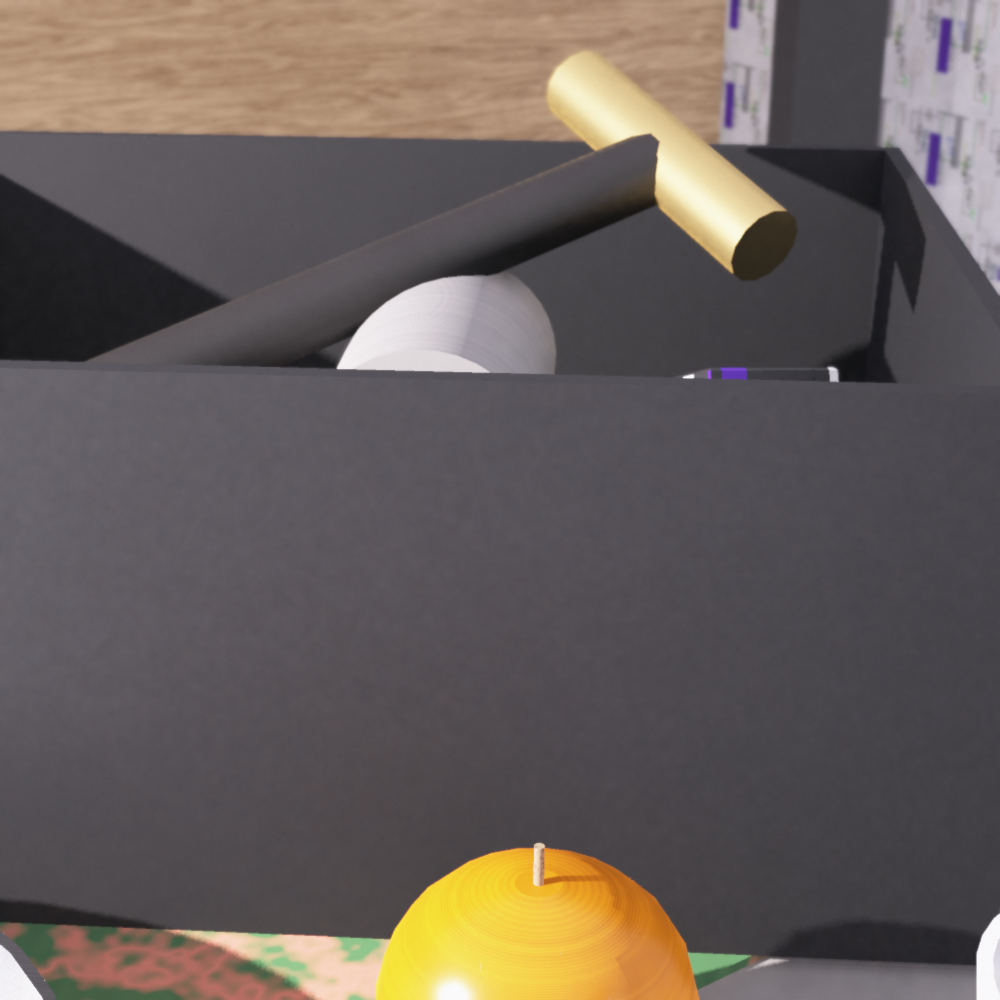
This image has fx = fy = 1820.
the spot at (258,847)–the hammer at (504,230) distance - 212 millimeters.
the spot at (280,665)–the spot at (898,577) distance - 165 millimeters.
the spot at (724,385)–the spot at (584,18) distance - 4336 millimeters.
the spot at (902,127)–the spot at (982,579) distance - 4068 millimeters.
camera-to-hammer at (504,230) distance - 588 millimeters.
depth order the spot at (280,665) vs the spot at (584,18) - farther - The spot at (584,18).
